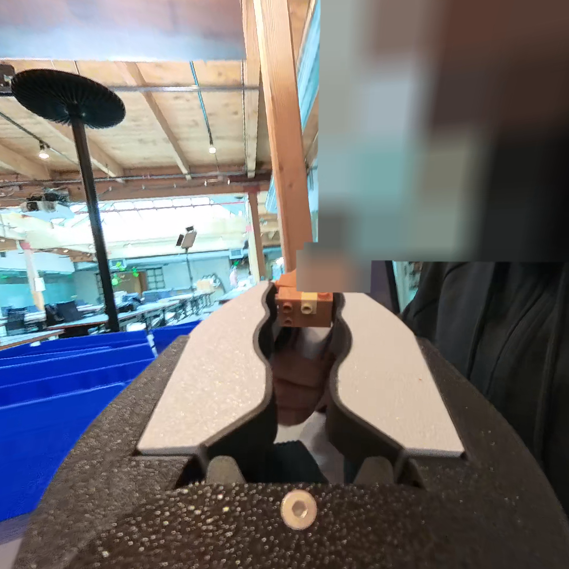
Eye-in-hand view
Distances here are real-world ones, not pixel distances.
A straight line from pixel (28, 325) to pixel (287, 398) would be 6.5 metres long.
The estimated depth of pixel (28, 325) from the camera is 5.1 metres.
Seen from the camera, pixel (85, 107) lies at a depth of 1.5 metres.
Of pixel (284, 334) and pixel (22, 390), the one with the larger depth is pixel (22, 390).
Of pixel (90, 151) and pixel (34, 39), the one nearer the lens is pixel (34, 39).
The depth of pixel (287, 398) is 0.2 metres.
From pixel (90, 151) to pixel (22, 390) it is 5.5 metres.
